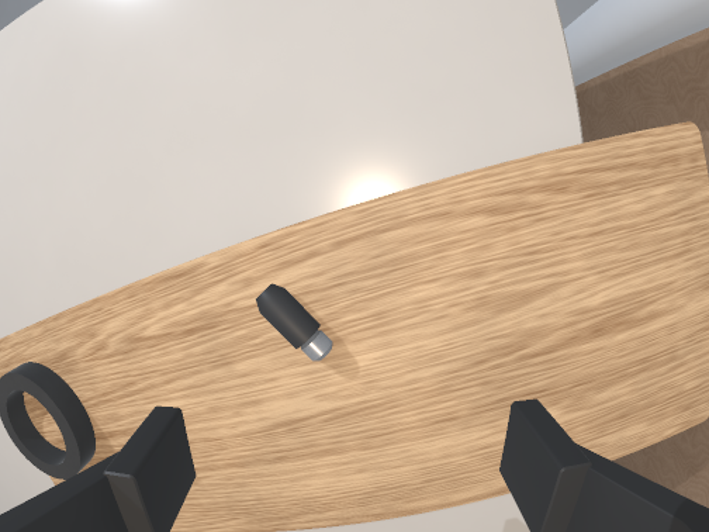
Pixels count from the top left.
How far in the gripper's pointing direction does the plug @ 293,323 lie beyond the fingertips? About 11.3 centimeters
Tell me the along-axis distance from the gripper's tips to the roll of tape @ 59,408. About 13.7 centimeters
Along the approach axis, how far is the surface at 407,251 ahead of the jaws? About 12.4 centimeters
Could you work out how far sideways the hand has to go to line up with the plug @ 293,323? Left 2.8 centimeters
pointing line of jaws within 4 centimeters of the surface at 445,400 No
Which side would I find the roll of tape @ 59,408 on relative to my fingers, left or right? Left
